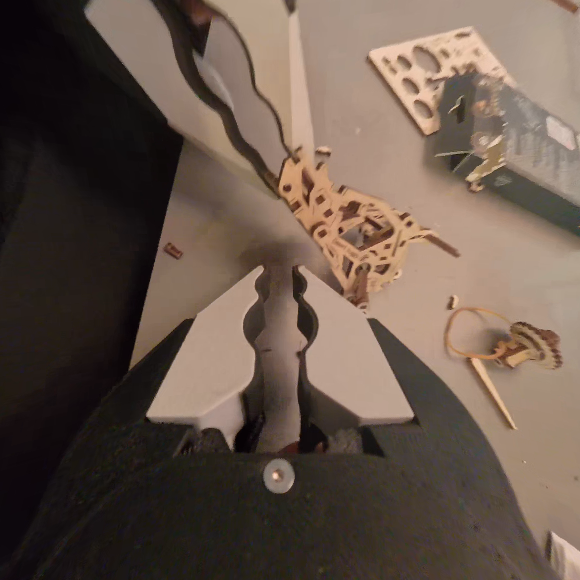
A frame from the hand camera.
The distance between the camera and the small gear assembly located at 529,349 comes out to 0.184 m.
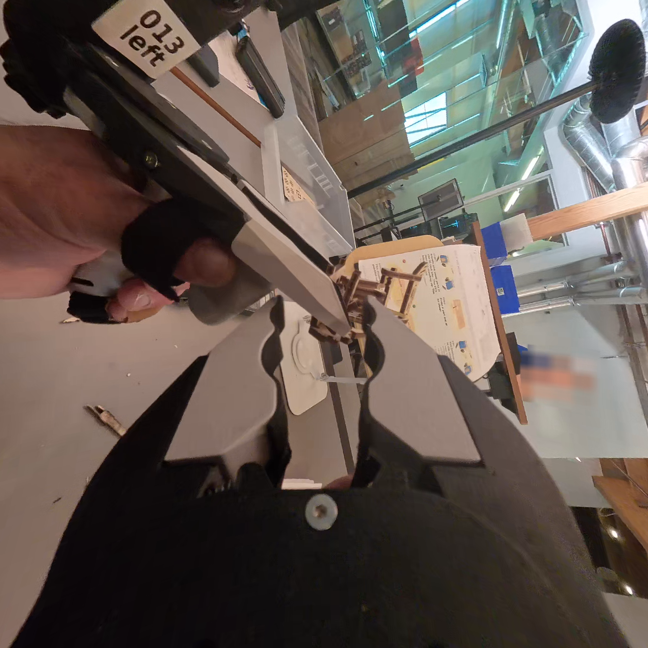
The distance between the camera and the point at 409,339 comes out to 0.101 m.
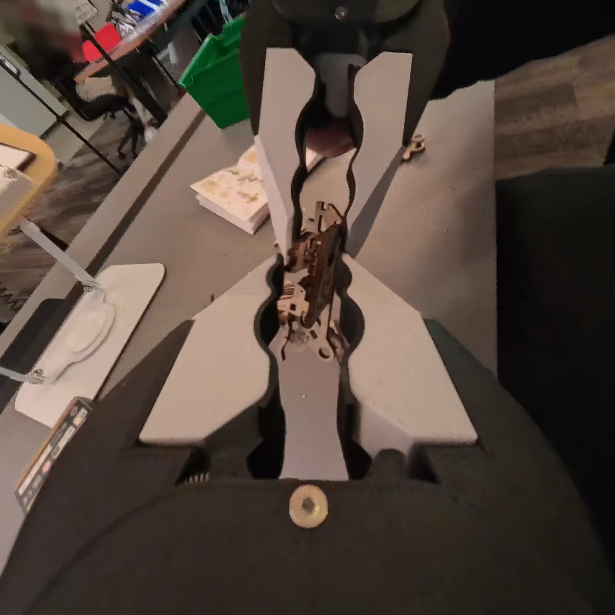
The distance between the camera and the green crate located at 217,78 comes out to 0.511 m.
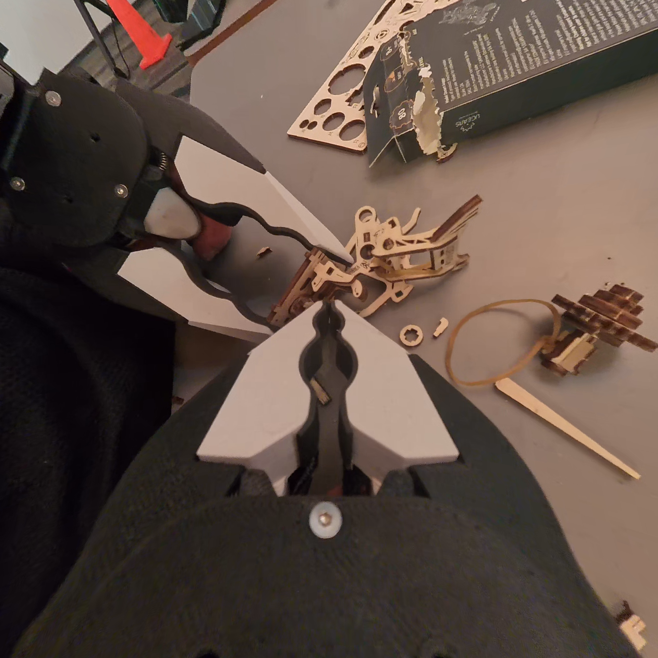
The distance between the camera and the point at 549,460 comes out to 0.113 m.
